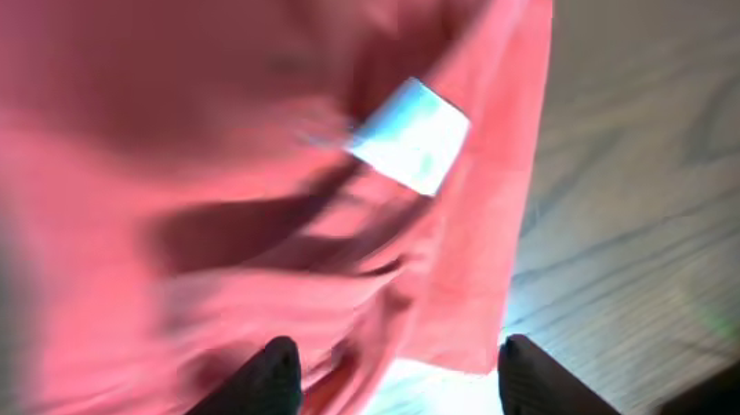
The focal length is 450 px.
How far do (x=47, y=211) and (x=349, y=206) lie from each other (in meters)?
0.134

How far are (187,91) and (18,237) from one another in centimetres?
10.2

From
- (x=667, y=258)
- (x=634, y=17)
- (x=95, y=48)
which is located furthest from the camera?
(x=667, y=258)

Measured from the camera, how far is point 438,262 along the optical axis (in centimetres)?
22.8

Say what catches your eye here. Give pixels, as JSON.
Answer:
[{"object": "white label", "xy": [412, 134]}]

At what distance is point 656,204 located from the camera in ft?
0.837

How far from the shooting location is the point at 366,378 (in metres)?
0.234

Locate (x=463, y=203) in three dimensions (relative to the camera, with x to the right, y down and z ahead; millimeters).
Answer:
(47, -2, 222)

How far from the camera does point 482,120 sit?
0.700ft

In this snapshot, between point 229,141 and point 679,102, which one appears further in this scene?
point 679,102

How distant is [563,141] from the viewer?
23.8 centimetres

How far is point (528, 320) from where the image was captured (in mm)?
261

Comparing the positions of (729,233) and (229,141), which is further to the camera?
(729,233)

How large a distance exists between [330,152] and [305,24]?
0.192ft

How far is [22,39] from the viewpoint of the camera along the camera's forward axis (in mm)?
189

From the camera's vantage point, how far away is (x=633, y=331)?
27.3 centimetres

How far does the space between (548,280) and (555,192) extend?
2.08 inches

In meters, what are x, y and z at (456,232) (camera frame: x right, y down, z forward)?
(0.044, 0.013, 0.225)
